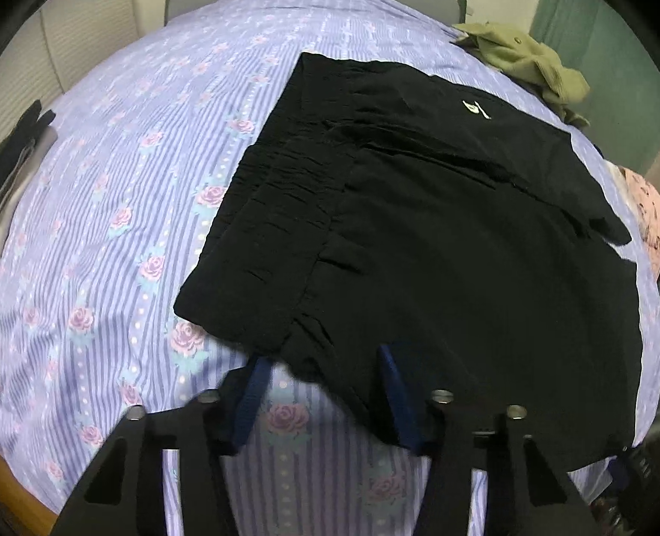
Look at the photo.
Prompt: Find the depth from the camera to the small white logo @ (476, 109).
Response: roughly 24.6 centimetres

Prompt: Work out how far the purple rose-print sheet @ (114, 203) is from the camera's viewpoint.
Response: roughly 14.8 centimetres

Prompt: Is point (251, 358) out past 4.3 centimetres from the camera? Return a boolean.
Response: true

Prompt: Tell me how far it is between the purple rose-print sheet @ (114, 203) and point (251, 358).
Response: roughly 16.7 centimetres

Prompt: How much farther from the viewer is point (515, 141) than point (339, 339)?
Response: roughly 10.9 centimetres

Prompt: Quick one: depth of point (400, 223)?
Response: roughly 14.4 centimetres

